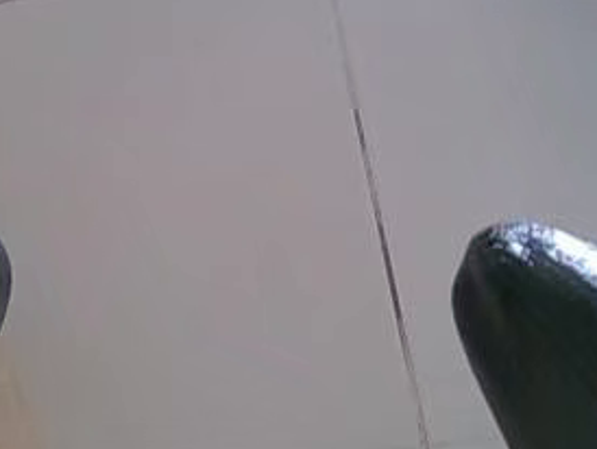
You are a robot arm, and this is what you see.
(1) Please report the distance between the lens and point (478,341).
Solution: Approximately 101 millimetres.
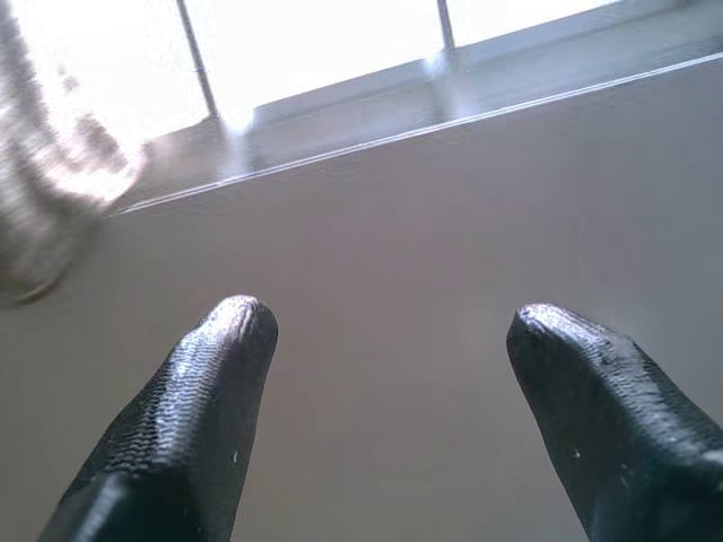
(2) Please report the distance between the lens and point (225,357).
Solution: Approximately 75 millimetres.
